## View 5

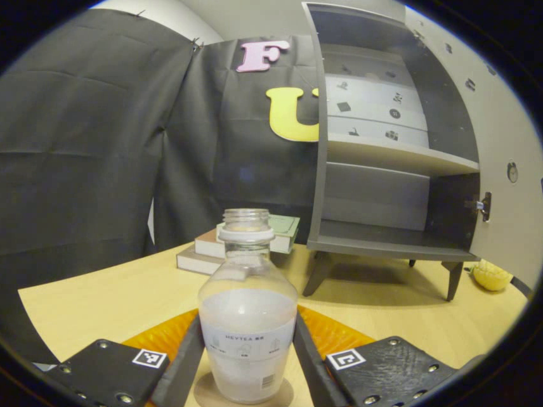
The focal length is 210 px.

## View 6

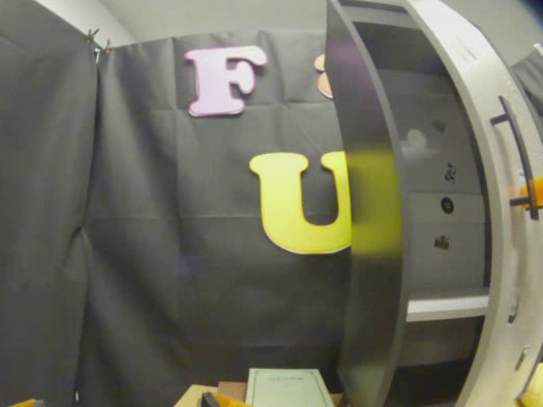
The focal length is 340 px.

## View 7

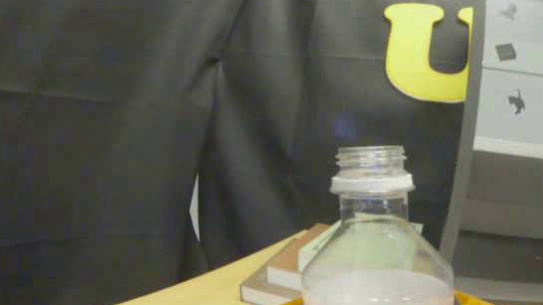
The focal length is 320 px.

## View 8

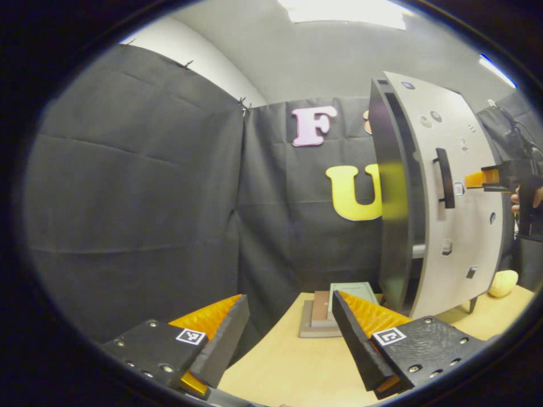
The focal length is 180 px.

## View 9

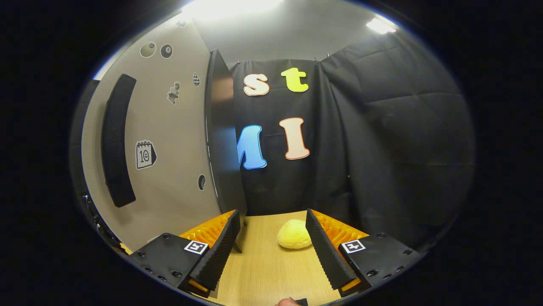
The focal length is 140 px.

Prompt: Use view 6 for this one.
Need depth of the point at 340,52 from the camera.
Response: 67.6 centimeters

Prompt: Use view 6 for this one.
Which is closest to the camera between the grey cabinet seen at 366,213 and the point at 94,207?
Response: The grey cabinet seen at 366,213

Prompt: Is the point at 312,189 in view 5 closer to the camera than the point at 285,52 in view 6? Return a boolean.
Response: True

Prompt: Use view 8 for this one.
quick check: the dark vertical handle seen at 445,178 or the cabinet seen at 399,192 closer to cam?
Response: The dark vertical handle

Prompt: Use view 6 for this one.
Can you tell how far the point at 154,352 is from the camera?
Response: 87.7 centimeters

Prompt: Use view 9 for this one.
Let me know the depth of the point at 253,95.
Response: 92.5 centimeters

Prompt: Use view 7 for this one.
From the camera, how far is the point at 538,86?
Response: 46.4 centimeters

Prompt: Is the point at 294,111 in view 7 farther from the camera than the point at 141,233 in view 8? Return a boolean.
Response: True

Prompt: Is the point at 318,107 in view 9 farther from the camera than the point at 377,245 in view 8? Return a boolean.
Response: True

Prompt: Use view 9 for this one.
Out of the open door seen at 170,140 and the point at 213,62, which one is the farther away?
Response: The point at 213,62

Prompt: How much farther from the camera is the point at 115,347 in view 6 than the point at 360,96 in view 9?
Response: 15.8 centimeters

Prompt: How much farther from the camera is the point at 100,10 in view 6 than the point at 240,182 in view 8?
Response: 80.8 centimeters

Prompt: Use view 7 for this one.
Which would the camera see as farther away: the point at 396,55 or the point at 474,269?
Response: The point at 396,55

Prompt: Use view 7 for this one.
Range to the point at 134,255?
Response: 85.4 centimeters

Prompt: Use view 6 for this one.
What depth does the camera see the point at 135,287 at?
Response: 89.0 centimeters

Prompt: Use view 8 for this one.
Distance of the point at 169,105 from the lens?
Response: 63.3 centimeters

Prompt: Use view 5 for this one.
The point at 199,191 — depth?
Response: 92.9 centimeters

